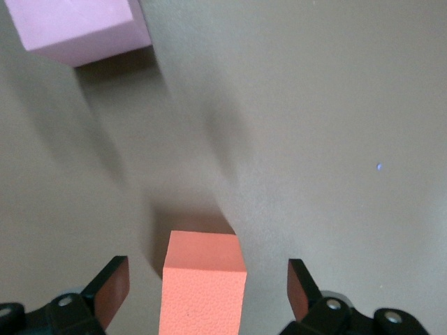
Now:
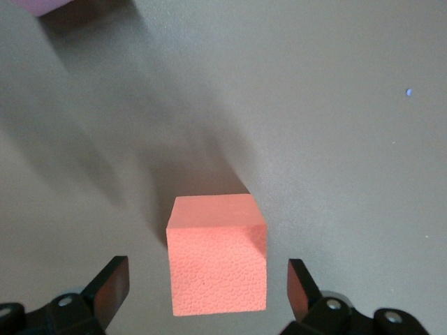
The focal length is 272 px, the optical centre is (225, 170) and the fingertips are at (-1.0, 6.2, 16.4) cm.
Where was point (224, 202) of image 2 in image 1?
[213, 242]
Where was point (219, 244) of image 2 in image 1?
[206, 284]
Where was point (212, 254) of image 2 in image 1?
[198, 291]
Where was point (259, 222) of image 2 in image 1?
[241, 269]
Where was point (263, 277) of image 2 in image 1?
[238, 314]
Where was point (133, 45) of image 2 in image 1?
[152, 99]
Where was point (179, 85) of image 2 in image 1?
[188, 137]
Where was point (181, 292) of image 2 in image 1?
[167, 320]
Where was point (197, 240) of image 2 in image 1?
[187, 279]
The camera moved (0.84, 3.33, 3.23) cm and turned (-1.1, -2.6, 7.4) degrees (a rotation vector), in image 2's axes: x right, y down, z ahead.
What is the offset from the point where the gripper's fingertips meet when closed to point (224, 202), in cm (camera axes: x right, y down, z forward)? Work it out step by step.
Same point in image 1: (213, 242)
Lens distortion: small
Without the rotation = (213, 242) rotated by (1.1, 2.6, -7.4) degrees = (234, 237)
Parallax in y = 237 - 202 = 35 px
Pixels from centre = 237 - 170 = 67 px
Depth = (focal length * move down - pixels from centre * move ahead) / parallax = (272 * 3.33 - 67 * 3.23) / 35 = (905.76 - 216.41) / 35 = 689.35 / 35 = 19.7 cm
Right of the camera = (x - centre x) * depth / focal length = (224 - 225) * 19.7 / 272 = -0.1 cm
Down from the camera = (y - centre y) * depth / focal length = (202 - 170) * 19.7 / 272 = 2.3 cm
From the fingertips = (right, down, depth) - fingertips = (-0.1, 2.3, 19.7) - (-1.0, 6.2, 16.4) = (0.9, -3.9, 3.3) cm
Between the fingers? no
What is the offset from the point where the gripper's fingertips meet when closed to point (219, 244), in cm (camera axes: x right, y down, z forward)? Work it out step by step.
Same point in image 1: (206, 284)
Lens distortion: small
Without the rotation = (206, 284) rotated by (1.1, 2.6, -7.4) degrees = (233, 279)
Parallax in y = 279 - 244 = 35 px
Pixels from centre = 279 - 170 = 109 px
Depth = (focal length * move down - pixels from centre * move ahead) / parallax = (272 * 3.33 - 109 * 3.23) / 35 = (905.76 - 352.07) / 35 = 553.69 / 35 = 15.8 cm
Right of the camera = (x - centre x) * depth / focal length = (219 - 225) * 15.8 / 272 = -0.3 cm
Down from the camera = (y - centre y) * depth / focal length = (244 - 170) * 15.8 / 272 = 4.3 cm
From the fingertips = (right, down, depth) - fingertips = (-0.3, 4.3, 15.8) - (-1.0, 6.2, 16.4) = (0.7, -1.9, -0.6) cm
Between the fingers? no
